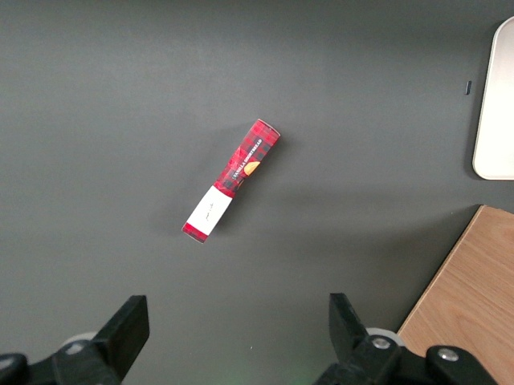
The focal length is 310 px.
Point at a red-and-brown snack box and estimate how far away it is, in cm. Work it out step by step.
Position in the image: (230, 180)
Opposite edges: (192, 237), (270, 125)
Size in the image = √((270 - 192)² + (237 - 125)²) = 136 px
Real size ≈ 21.7 cm
Depth = focal length × real size / size in the image = 310 × 21.7 / 136 = 49.5 cm
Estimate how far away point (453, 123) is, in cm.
53.9
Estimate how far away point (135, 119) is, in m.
0.53
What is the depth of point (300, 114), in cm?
52.9
